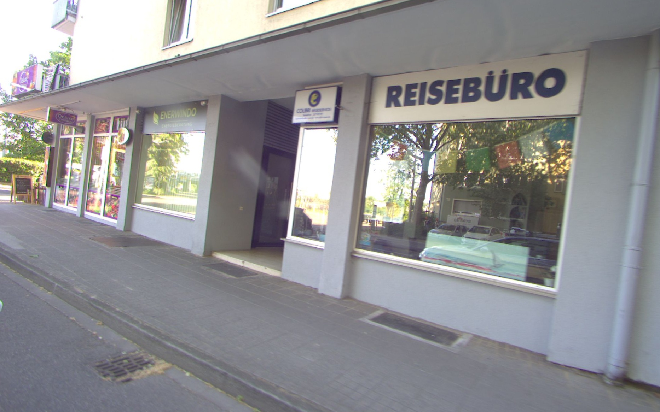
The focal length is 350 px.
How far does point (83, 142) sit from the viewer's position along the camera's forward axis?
13.6 meters

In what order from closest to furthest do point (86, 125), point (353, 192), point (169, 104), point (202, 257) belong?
1. point (353, 192)
2. point (202, 257)
3. point (169, 104)
4. point (86, 125)

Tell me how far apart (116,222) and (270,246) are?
4523 millimetres

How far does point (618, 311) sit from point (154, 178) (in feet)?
32.9

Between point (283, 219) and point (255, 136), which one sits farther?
point (283, 219)

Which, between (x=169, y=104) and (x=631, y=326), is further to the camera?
(x=169, y=104)

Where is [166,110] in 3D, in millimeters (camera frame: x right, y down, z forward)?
(-3972, -2242, 8533)

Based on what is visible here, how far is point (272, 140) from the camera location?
852 centimetres

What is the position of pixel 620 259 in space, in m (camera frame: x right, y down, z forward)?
(2.71, 0.48, 3.25)

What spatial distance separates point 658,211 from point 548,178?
6.26 m

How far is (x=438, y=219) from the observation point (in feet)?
30.7

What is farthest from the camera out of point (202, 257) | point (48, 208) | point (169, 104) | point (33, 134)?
point (33, 134)

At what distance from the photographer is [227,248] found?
7455 millimetres

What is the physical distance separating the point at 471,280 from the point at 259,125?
557cm

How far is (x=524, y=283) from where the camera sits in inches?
153

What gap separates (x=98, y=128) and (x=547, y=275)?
1214 cm

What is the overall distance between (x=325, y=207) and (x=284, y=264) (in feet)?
5.90

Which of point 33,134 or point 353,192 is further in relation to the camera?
point 33,134

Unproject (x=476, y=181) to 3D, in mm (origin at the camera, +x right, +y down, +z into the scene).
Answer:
(4098, -652, 9793)

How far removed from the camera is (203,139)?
8501mm

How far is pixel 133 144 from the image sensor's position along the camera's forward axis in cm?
912

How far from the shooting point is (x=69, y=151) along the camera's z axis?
13054mm

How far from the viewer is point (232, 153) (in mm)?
7350
